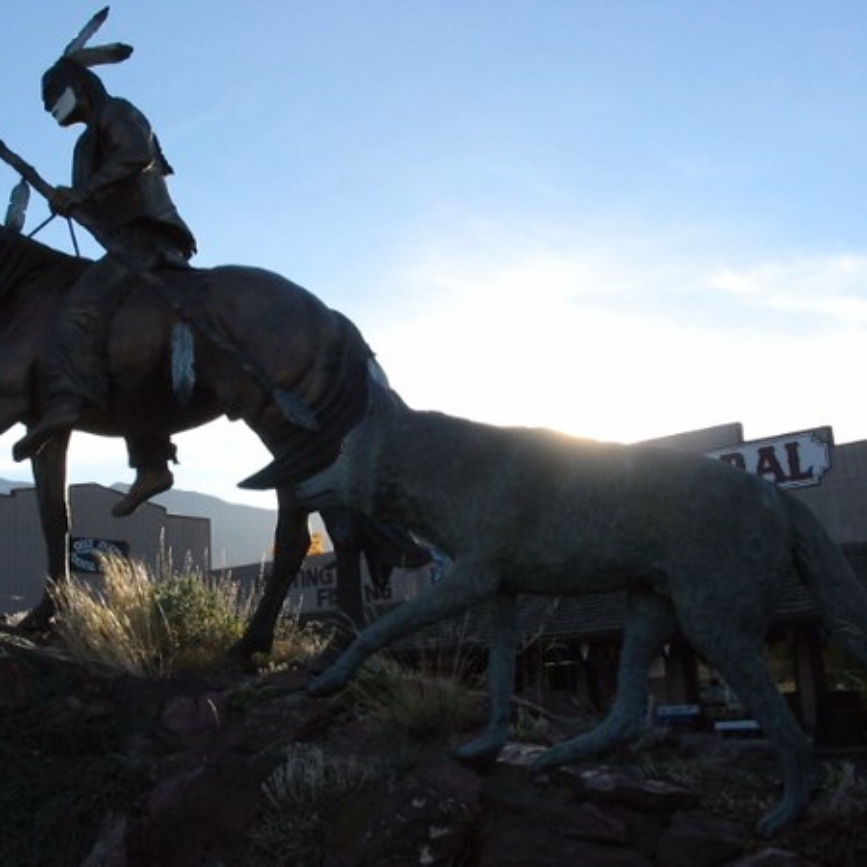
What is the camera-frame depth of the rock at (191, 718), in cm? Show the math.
Edge pixels: (160, 716), (222, 716)
Real span across the view: about 28.5 cm
Span in pixels = 222 - 160 = 62 px
Focal length: about 1360 px
Distance = focal length * real span / span in pixels = 1360 * 28.5 / 62 = 625.2 cm
